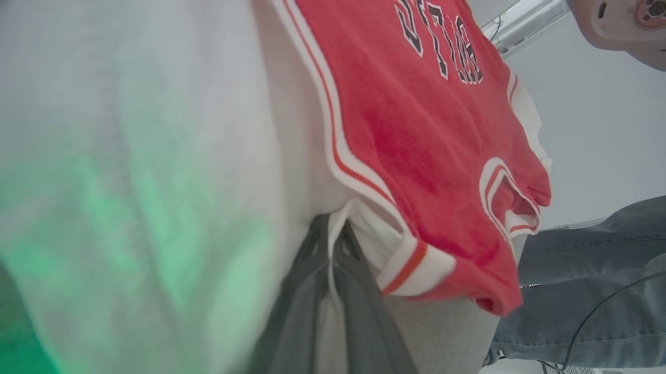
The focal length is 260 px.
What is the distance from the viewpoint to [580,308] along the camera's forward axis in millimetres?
442

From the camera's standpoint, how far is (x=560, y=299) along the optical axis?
46.6 cm

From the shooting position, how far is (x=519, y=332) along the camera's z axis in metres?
0.489

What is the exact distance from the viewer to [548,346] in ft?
1.508

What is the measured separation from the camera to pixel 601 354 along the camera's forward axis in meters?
0.413

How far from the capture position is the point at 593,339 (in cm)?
42.0
